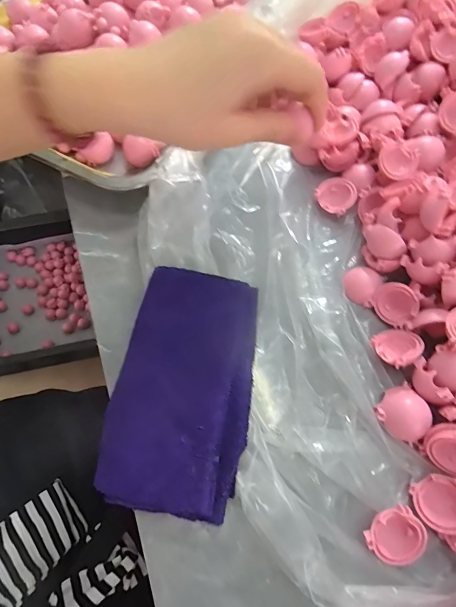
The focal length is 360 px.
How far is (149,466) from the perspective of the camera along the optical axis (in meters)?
0.214

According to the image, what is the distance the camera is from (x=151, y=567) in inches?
7.92

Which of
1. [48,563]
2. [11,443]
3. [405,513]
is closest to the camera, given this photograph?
[405,513]

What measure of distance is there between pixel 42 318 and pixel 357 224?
982 millimetres

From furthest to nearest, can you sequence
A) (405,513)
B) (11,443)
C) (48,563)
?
(11,443) → (48,563) → (405,513)

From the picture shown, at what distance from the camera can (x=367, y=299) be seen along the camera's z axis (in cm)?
26.4

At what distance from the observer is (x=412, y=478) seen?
22.1 centimetres

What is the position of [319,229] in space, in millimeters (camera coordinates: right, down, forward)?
(75, -61, 294)

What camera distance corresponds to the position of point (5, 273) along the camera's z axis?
1.056 meters

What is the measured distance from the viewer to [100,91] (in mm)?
193

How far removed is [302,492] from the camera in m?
0.216

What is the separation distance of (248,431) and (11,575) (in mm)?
222

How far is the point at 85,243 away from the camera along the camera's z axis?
282mm

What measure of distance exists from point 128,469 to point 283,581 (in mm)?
108

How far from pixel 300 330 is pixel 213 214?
0.117m

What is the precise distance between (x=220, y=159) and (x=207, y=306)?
0.142m

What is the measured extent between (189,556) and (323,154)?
0.992 feet

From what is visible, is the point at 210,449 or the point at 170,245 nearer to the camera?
the point at 210,449

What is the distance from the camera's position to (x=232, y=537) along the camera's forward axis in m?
0.208

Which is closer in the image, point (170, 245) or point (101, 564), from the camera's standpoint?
point (170, 245)

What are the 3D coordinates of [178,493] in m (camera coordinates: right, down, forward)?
(-0.029, 0.111, 0.208)

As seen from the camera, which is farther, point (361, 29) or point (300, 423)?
point (361, 29)

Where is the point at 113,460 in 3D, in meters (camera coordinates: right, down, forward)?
(-0.070, 0.096, 0.218)
